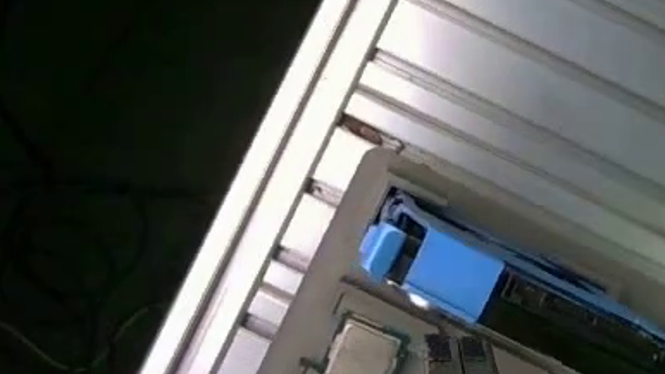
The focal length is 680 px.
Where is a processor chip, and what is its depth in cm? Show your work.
Pixel: (366, 354)
Edges: (331, 344), (394, 371)
Size in the image = sqrt((394 - 331)^2 + (371 - 344)^2) = 69 px
True size: about 3.5 cm
Distance from the camera = focal length * true size / size in the image = 680 * 3.5 / 69 = 34.5 cm
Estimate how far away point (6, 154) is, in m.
1.161
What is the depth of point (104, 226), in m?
1.165
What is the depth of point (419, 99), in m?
0.372
